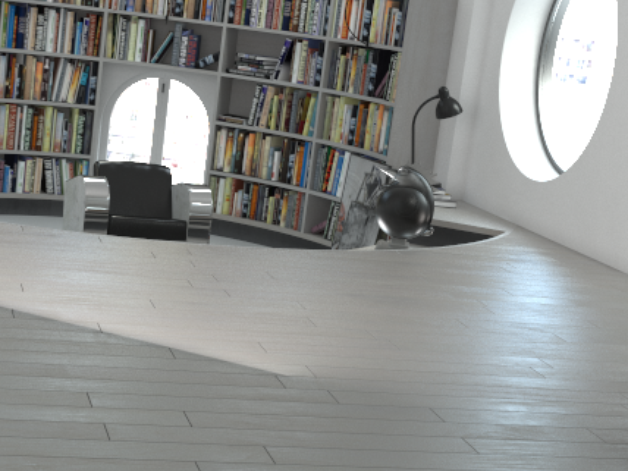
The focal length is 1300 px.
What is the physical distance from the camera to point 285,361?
426 cm

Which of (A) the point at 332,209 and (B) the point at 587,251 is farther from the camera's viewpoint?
(A) the point at 332,209

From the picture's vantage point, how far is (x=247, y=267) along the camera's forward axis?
5.71 m

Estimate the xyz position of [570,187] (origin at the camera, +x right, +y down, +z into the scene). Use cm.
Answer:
(146, -28, 751)

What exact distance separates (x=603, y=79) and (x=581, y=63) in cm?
68

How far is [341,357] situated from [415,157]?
15.8 feet

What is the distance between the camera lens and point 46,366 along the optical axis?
3.85m

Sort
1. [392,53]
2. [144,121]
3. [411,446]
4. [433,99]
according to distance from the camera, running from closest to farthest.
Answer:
[411,446]
[433,99]
[392,53]
[144,121]

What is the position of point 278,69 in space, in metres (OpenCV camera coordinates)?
(-0.28, -1.27, 10.00)

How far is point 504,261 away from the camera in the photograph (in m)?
6.72

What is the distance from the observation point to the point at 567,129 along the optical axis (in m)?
23.6

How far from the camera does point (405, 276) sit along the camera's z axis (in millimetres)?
5982

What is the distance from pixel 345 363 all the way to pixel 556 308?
65.5 inches

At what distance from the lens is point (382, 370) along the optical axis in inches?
170

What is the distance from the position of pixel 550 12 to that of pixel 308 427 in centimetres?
549

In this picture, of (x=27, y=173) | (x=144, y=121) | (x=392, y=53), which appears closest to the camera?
(x=392, y=53)

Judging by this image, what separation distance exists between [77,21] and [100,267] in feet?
17.0

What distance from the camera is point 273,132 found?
10034 millimetres

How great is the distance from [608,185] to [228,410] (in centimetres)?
397

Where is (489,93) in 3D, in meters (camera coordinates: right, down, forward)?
(1.16, -0.94, 8.68)

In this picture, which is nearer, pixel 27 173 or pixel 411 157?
pixel 411 157

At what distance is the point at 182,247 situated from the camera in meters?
5.98
